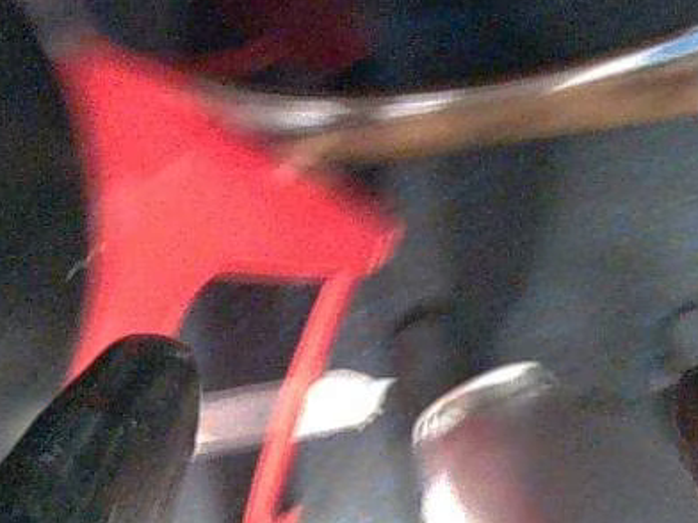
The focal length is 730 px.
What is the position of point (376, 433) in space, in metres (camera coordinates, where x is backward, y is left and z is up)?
(-0.620, -0.024, -0.149)

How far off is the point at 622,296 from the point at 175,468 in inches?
23.16

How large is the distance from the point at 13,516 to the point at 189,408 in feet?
0.110

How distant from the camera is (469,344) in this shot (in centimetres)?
62.0

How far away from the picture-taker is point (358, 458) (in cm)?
62.0

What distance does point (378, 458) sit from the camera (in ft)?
2.028

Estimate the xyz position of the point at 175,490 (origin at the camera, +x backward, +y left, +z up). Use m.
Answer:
(-0.089, 0.021, -0.028)

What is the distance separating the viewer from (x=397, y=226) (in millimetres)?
631

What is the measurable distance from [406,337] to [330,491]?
0.493 feet

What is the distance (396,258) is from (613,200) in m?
0.195

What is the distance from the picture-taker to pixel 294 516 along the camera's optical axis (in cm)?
62.4

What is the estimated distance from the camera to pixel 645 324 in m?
0.612

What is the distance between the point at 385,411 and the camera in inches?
24.42

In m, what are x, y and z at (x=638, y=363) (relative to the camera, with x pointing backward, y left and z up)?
(-0.610, -0.248, -0.088)

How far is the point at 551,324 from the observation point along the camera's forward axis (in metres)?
0.618

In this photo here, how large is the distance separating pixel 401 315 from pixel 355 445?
119mm

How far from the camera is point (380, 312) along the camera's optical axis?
0.628 m
